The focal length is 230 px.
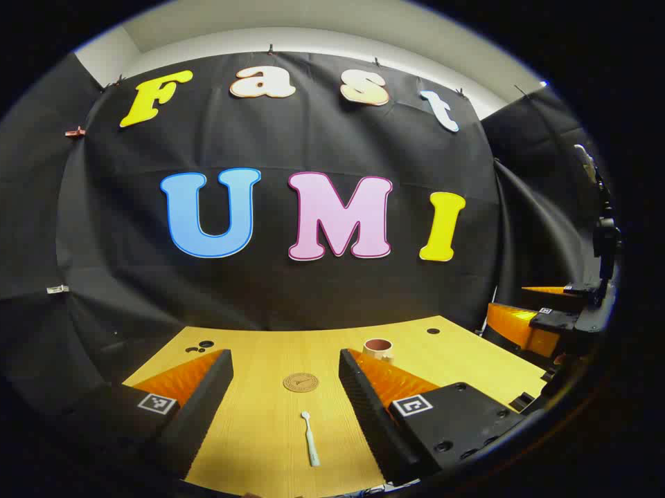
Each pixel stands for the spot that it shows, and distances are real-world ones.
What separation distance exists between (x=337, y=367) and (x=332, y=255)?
0.399 metres

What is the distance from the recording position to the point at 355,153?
2.306 ft

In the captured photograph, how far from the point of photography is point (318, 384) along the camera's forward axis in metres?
0.453

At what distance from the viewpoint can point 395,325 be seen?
818 mm

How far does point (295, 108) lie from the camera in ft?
2.064

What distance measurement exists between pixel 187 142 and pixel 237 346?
794mm

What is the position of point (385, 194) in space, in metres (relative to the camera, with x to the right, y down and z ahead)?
(0.191, -0.213, 0.744)

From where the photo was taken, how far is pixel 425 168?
76.6 cm

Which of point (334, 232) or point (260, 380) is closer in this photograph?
point (260, 380)

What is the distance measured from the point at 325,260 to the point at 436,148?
698 mm

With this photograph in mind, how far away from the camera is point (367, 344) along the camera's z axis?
1.780ft

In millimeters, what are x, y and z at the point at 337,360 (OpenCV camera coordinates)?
(28, 370, 583)

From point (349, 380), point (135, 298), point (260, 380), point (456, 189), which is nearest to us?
point (349, 380)

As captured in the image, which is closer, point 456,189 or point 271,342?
point 271,342

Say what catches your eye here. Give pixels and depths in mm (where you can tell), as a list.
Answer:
- toothbrush [309,439]
- coaster [301,382]: 457 mm
- wooden desk [469,360]
- cup [377,347]

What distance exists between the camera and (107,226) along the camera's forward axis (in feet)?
1.529

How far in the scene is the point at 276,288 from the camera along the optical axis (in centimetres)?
70.5

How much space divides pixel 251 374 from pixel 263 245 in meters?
0.436
